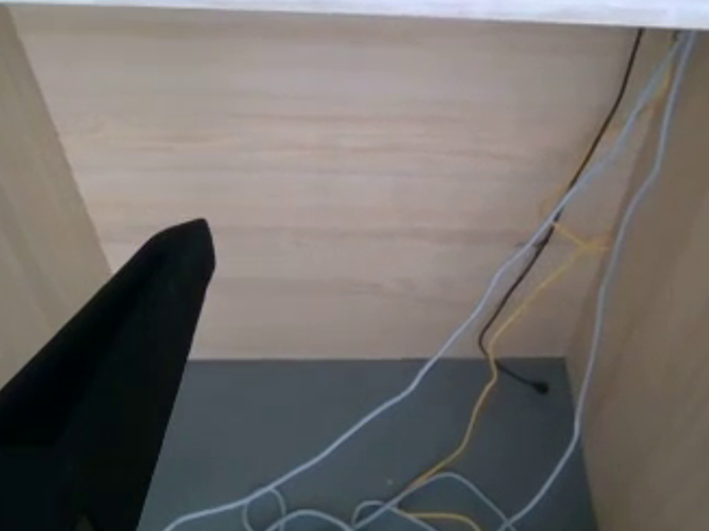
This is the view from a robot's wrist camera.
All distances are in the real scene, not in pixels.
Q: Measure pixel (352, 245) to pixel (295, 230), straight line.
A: ~8.4 centimeters
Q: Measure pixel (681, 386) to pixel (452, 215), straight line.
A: ~38.2 centimeters
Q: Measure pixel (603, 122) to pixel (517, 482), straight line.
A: ~57.3 centimeters
